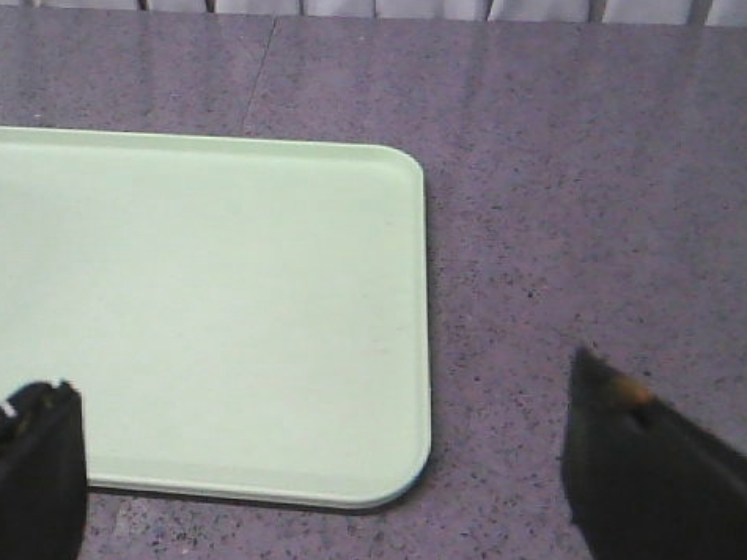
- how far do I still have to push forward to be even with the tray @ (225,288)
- Looks like 284 mm.
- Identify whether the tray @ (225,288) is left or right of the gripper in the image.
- Confirmed: left.
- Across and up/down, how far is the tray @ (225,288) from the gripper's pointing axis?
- Go 47 mm left and 112 mm down.
